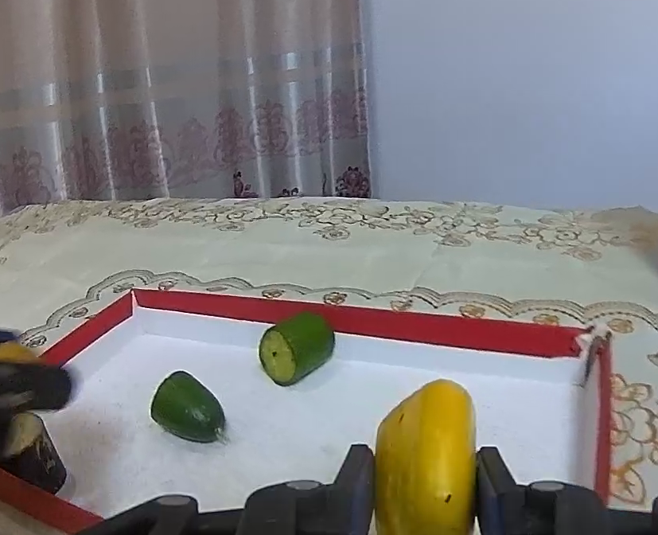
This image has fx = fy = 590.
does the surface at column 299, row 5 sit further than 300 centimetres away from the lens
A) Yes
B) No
B)
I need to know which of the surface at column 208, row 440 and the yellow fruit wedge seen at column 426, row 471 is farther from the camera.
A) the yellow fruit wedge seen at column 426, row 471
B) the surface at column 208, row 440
B)
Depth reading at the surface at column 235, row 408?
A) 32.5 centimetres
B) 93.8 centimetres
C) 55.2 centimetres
A)
